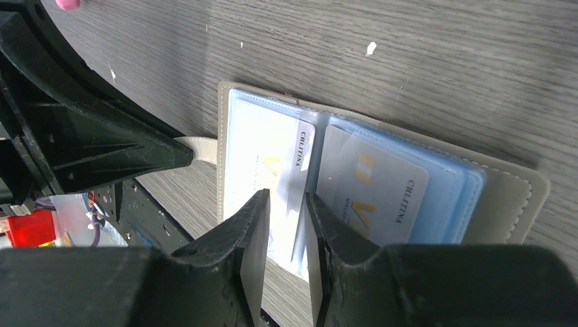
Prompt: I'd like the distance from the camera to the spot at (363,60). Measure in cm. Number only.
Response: 12.5

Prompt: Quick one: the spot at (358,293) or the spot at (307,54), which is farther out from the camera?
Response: spot at (307,54)

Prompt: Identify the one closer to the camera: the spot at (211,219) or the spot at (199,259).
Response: spot at (199,259)

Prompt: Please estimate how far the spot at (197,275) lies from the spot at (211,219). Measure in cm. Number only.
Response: 19.8

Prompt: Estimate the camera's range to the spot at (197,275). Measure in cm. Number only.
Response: 4.5

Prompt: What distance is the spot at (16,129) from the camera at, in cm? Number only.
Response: 13.9

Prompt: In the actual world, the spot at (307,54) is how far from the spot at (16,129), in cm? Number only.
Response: 14.4

